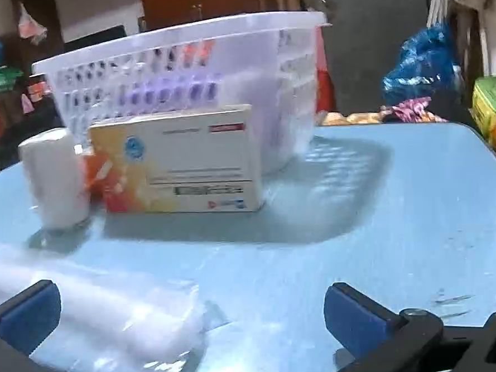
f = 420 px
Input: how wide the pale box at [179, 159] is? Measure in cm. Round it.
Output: 7 centimetres.
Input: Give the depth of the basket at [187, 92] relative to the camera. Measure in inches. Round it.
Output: 13 inches.
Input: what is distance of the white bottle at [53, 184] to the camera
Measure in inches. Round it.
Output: 12 inches.
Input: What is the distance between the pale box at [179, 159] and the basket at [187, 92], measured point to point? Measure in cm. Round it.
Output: 7 centimetres.
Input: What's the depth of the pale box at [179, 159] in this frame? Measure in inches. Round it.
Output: 11 inches.
